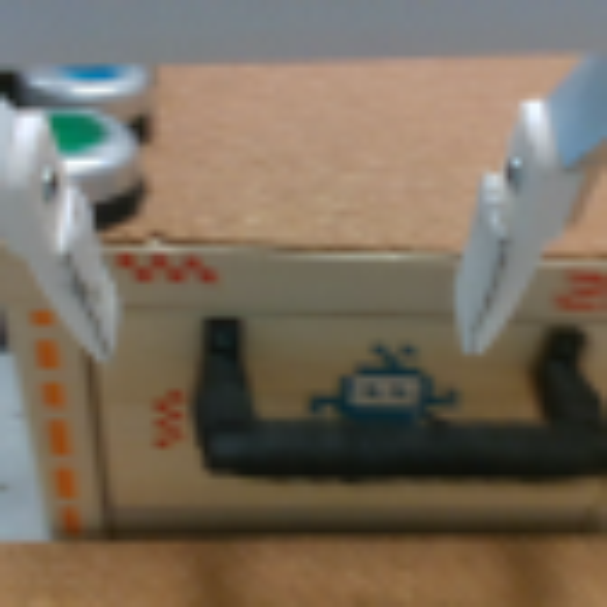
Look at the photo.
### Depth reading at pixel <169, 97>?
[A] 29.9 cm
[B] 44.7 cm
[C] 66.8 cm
[B] 44.7 cm

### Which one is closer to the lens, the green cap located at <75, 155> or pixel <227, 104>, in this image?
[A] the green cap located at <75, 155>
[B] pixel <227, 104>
[A] the green cap located at <75, 155>

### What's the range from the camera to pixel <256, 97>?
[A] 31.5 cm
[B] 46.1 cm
[B] 46.1 cm

